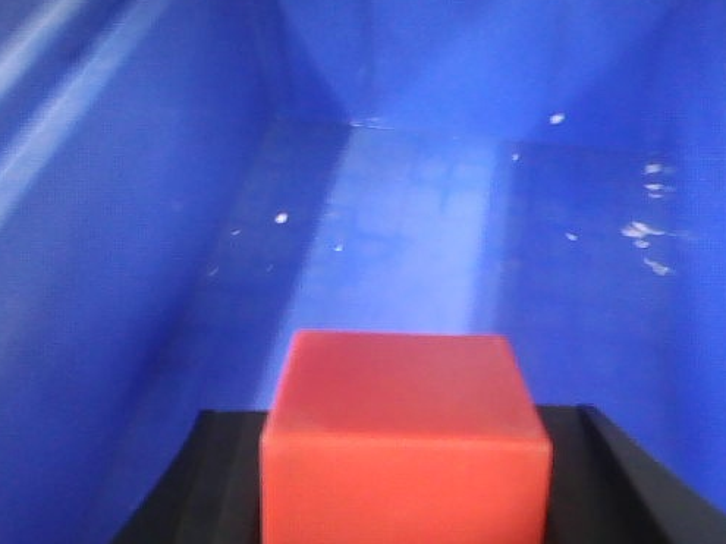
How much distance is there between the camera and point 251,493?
8.5 cm

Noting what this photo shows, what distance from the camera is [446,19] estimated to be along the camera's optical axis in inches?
20.28

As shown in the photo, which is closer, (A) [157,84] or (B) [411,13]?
(A) [157,84]

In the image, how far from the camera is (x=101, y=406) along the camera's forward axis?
0.400m

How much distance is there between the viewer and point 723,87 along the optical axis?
16.24 inches

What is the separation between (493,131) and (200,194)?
9.13 inches

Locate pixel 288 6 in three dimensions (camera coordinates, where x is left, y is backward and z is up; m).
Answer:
(0.054, -0.534, 0.194)

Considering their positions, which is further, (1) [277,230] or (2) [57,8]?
(1) [277,230]

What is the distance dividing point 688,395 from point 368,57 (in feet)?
1.065

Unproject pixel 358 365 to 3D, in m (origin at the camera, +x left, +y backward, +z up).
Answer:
(0.000, -0.094, -0.012)

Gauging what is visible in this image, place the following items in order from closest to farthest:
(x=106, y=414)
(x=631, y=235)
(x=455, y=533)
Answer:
(x=455, y=533) → (x=106, y=414) → (x=631, y=235)

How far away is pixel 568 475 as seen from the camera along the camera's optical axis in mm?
87

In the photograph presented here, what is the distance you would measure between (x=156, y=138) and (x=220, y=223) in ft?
0.345

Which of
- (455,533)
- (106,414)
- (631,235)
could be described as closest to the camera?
(455,533)

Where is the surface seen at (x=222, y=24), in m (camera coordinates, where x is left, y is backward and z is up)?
(0.094, -0.497, 0.168)

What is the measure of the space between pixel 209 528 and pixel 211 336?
0.391 metres

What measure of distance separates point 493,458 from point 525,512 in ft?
0.042

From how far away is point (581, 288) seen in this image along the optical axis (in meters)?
0.471

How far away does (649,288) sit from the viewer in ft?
1.539

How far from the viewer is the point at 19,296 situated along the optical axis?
1.076 ft

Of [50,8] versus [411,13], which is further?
[411,13]

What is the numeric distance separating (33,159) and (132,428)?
0.550 feet

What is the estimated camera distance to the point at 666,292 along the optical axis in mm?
465
